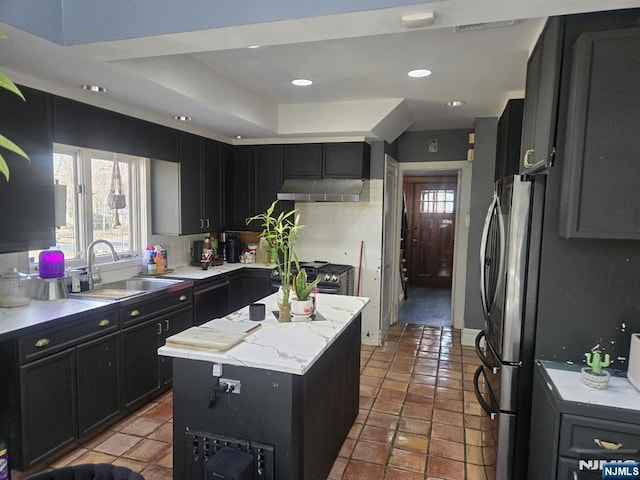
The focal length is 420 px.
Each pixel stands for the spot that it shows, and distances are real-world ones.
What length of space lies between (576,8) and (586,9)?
0.05 meters

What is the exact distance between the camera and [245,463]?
1.78 m

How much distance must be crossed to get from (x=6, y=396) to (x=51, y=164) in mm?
1405

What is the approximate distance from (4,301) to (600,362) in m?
3.31

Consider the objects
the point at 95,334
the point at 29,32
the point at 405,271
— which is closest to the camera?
the point at 29,32

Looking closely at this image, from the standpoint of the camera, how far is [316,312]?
2.66 meters

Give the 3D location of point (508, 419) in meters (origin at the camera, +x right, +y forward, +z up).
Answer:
(1.00, 2.21, -0.95)

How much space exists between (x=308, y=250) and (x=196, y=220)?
4.73ft

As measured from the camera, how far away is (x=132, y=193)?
3986 mm

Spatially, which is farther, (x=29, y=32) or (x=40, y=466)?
(x=40, y=466)

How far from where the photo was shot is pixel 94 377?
2730 mm

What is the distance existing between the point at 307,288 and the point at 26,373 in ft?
5.29

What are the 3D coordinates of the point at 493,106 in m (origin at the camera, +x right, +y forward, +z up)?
(1.70, 4.08, 1.31)

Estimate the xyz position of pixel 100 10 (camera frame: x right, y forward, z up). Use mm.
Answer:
(-1010, 1913, 1056)

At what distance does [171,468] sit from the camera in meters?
2.52

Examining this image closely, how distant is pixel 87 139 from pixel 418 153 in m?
3.83

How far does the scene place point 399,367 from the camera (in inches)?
163

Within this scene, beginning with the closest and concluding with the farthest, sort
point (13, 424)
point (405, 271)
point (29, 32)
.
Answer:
1. point (29, 32)
2. point (13, 424)
3. point (405, 271)

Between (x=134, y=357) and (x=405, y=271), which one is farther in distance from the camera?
(x=405, y=271)

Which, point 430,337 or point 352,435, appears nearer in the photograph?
point 352,435

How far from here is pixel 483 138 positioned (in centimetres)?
459

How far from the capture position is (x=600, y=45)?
174 centimetres

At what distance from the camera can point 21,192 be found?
2.49 meters
